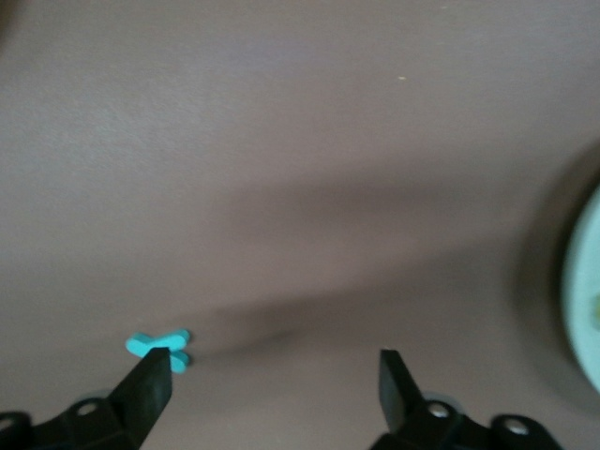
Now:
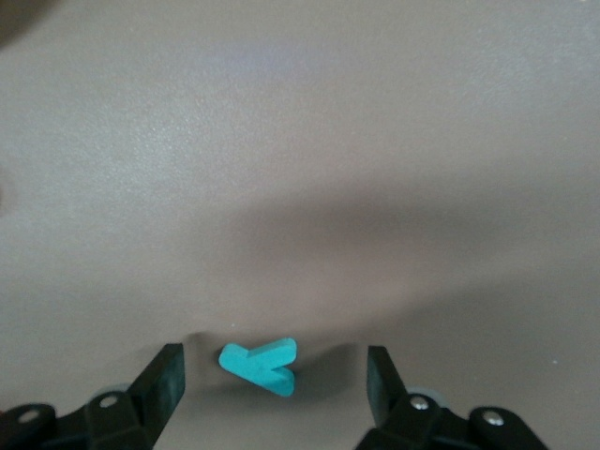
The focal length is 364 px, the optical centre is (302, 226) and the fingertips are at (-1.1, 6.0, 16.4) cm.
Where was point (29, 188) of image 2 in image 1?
out of view
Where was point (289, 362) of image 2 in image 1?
[180, 348]
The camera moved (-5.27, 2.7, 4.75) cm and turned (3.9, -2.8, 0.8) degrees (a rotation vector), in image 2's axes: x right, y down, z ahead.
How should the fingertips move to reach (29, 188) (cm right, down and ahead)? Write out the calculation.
Match in image 1: out of view, so can't triangulate
Depth by eye ~ 15.5 cm
Right of the camera ~ -11.8 cm
Down from the camera ~ -1.6 cm
Offset = (right, down, depth) - fingertips = (-11.8, -1.6, 15.5) - (-1.1, 6.0, 16.4) = (-10.7, -7.6, -0.9) cm
Would the fingertips close on that exact spot? no
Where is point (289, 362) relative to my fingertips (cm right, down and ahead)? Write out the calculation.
Match in image 1: (180, 348)
Lens distortion: small
With the camera's turn undone = (180, 348) rotated by (-3.9, 2.8, -0.8) degrees = (199, 376)
Shift in x = 199 - 289 = -90 px
Pixels from centre = 199 - 302 = -103 px
Depth = (focal length * move right - pixels from centre * move ahead) / shift = (364 * (-5.27) - (-103) * 4.75) / (-90) = (-1918.28 - (-489.25)) / (-90) = -1429.03 / (-90) = 15.9 cm
Right of the camera = (x - centre x) * depth / focal length = (289 - 302) * 15.9 / 364 = -0.6 cm
Down from the camera = (y - centre y) * depth / focal length = (362 - 226) * 15.9 / 364 = 5.9 cm
Offset = (right, down, depth) - fingertips = (-0.6, 5.9, 15.9) - (-1.1, 6.0, 16.4) = (0.5, -0.1, -0.5) cm
Would the fingertips close on that exact spot? yes
